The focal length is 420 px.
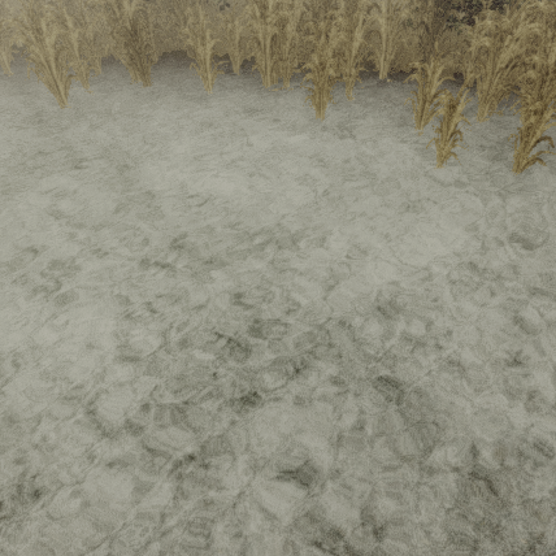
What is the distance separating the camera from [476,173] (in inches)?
235

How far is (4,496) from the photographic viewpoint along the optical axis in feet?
11.1

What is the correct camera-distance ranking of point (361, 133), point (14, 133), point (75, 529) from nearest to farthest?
1. point (75, 529)
2. point (361, 133)
3. point (14, 133)

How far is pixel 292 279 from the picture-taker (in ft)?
15.6

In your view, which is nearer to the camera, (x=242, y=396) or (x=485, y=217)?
(x=242, y=396)

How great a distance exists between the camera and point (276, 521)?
3175 mm

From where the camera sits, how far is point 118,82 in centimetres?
882

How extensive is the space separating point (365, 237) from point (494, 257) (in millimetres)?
1484

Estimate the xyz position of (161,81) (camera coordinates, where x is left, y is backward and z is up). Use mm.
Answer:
(2547, -8766, 4332)

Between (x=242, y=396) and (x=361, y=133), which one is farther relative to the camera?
(x=361, y=133)

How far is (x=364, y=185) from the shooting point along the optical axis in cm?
591

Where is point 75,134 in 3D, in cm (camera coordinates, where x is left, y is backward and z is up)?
(366, -732, 262)

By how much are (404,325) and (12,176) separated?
6.30m

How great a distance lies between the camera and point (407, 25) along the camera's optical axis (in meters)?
8.56

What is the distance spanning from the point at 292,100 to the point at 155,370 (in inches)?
235

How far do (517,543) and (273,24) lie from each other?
7971mm

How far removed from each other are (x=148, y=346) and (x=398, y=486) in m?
2.56

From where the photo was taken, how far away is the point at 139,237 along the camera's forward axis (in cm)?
538

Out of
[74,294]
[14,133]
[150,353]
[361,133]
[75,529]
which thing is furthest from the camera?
[14,133]

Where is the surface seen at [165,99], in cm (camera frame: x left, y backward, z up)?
(228, -814, 364)

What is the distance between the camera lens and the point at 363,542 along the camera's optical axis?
3066 mm

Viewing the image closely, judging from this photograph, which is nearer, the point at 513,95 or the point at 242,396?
the point at 242,396

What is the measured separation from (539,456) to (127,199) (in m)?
5.54
